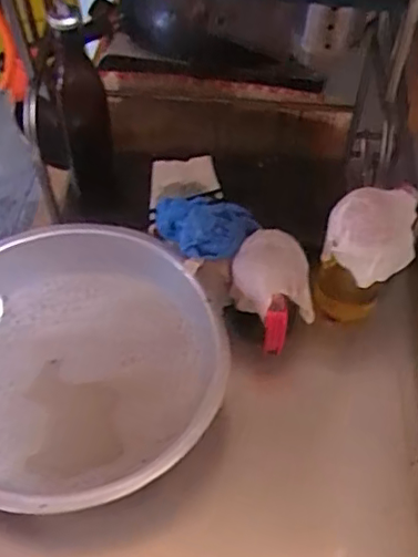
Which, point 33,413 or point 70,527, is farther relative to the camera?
point 70,527

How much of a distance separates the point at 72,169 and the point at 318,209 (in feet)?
1.153

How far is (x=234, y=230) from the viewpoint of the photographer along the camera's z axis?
0.704 meters

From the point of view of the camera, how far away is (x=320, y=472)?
0.909 meters

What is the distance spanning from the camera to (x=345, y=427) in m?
0.898

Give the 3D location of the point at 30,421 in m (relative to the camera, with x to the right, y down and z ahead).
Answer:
(-0.186, 0.151, 0.666)

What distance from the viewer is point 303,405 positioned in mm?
908

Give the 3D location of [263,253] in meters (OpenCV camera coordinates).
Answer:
(0.060, -0.027, 0.667)

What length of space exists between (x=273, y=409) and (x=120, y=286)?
334 millimetres

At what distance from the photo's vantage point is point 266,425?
3.037ft

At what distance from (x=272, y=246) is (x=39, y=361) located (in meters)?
0.291

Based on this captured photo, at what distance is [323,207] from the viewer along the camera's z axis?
911mm

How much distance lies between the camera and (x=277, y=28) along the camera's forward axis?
640 mm

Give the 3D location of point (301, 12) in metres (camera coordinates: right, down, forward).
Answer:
(0.091, -0.259, 0.605)

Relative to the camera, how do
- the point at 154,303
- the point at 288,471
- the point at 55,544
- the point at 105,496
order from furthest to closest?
the point at 288,471 → the point at 55,544 → the point at 154,303 → the point at 105,496

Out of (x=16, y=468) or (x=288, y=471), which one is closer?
(x=16, y=468)

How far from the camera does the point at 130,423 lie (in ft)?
2.154

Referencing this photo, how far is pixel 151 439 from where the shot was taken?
0.643 m

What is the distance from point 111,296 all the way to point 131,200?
15.1 cm

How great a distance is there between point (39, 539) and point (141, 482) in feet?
1.111

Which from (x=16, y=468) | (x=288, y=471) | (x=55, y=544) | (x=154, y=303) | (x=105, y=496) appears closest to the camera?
(x=105, y=496)

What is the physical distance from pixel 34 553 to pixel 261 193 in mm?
579
